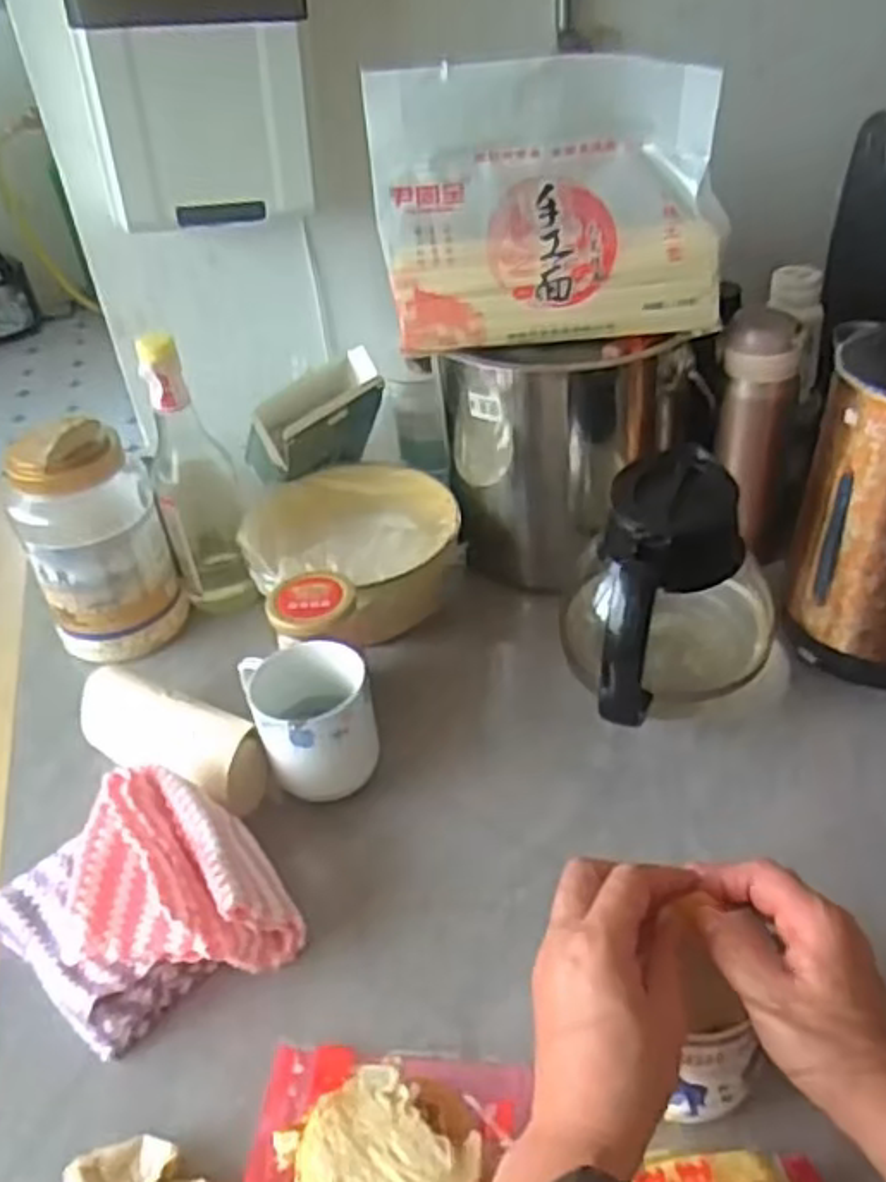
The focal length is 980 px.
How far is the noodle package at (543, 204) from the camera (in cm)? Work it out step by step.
Endpoints: (374, 213), (725, 213)
Physical span ≈ 24.3 cm
Span in pixels = 725 - 374 = 351 px
Depth = focal length * physical span / span in pixels = 980 * 24.3 / 351 = 67.8 cm
